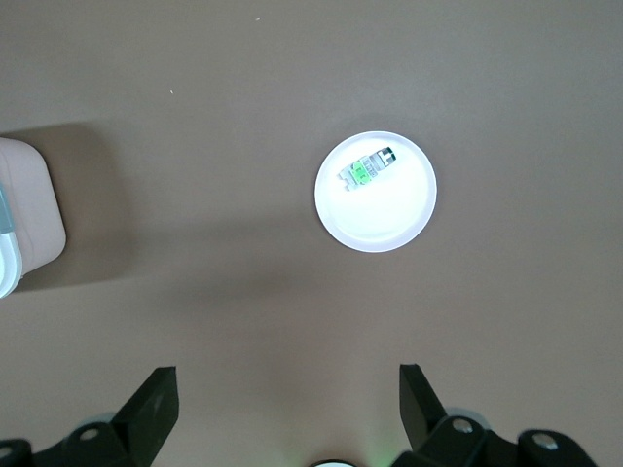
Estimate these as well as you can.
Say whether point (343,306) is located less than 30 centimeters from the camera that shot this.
No
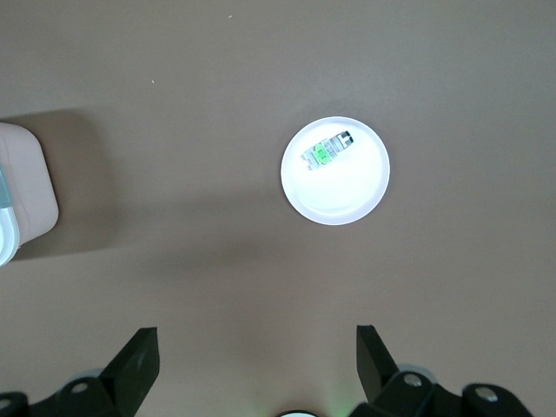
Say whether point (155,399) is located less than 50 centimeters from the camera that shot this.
No
